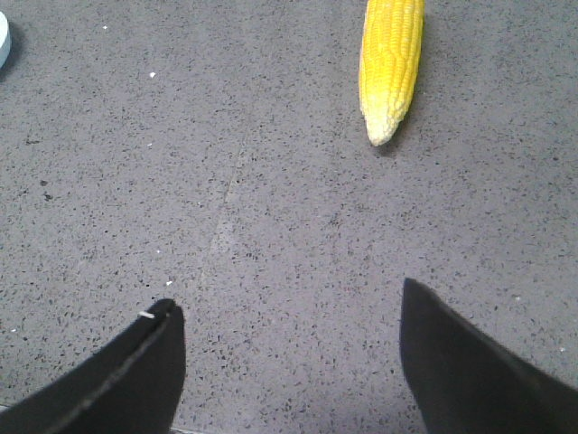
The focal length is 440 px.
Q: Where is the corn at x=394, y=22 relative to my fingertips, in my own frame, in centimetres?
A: Right: 8.4cm / up: 8.4cm / forward: 30.2cm.
